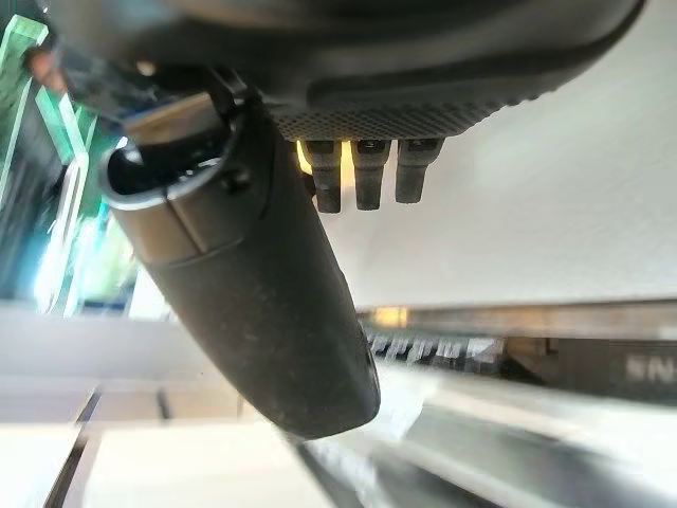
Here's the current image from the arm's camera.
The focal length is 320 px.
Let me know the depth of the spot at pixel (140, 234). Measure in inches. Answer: 2.3 inches
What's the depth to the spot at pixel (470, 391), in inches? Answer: 5.6 inches
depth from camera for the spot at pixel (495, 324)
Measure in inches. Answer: 6.1 inches
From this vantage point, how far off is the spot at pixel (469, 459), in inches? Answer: 5.0 inches
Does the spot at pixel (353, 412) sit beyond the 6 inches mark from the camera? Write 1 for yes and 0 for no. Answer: 0
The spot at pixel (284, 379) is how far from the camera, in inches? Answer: 3.1 inches
